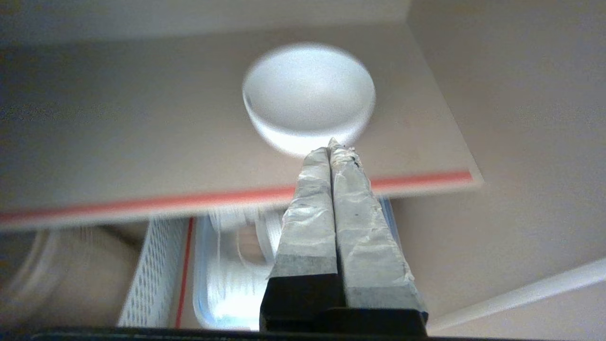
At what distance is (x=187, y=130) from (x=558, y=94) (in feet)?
1.045

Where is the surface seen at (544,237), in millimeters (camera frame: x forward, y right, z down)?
(215, 172, 47)

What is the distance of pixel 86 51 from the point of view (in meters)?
0.402

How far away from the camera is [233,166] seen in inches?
11.77

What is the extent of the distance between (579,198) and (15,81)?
570 mm

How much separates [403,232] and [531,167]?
297 mm

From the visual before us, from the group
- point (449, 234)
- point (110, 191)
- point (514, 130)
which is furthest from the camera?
point (449, 234)

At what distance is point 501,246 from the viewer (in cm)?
26.4

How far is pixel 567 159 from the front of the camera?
0.193 m

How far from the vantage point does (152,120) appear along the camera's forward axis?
33.8 centimetres

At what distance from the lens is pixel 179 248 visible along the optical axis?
25.79 inches

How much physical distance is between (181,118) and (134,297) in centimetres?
29.8

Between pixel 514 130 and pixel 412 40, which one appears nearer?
pixel 514 130

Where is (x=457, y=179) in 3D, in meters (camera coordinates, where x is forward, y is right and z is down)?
(0.288, 0.146, 0.008)

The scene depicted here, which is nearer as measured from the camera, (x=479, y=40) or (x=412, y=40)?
(x=479, y=40)

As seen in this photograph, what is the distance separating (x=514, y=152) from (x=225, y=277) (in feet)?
1.244

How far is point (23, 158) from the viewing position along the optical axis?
309mm

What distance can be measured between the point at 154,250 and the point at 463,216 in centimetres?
48.3

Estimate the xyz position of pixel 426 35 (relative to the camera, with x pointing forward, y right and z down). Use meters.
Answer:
(0.378, 0.152, -0.168)

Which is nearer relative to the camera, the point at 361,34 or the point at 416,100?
the point at 416,100

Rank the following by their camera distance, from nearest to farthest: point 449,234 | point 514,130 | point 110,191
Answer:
point 514,130, point 110,191, point 449,234

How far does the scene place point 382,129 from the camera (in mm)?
319

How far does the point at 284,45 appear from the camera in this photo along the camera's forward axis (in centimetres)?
40.3
